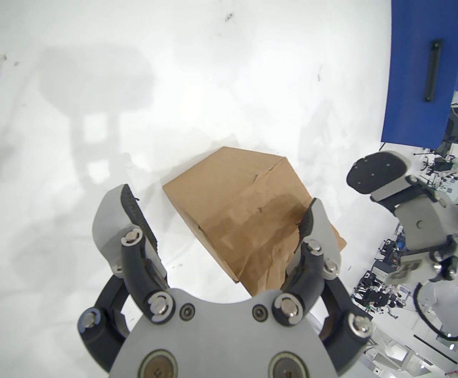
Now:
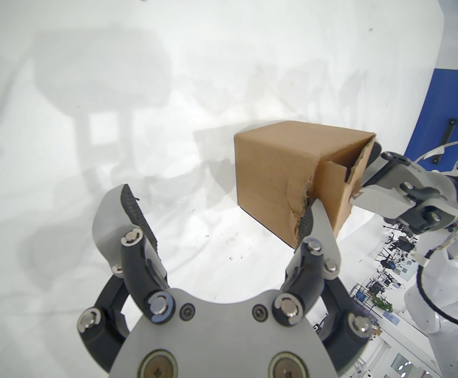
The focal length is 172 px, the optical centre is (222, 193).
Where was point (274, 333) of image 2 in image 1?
on the gripper
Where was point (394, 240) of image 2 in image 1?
[430, 163]
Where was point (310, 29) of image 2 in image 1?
[111, 103]
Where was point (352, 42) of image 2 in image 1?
[201, 57]
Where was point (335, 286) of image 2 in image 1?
on the gripper
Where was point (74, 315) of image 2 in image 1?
out of view
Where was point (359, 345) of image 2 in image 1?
on the gripper
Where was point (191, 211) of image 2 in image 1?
hidden
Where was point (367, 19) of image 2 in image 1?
[213, 9]
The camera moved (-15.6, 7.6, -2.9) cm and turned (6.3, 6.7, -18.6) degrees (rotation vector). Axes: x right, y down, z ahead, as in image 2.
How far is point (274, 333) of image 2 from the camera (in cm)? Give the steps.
In image 1: it moves with the camera, so can't triangulate
Depth by eye ~ 5.3 cm
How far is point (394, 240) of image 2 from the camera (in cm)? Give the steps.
In image 1: (430, 163)
Lens distortion: too large to triangulate
Depth by eye ~ 551.8 cm
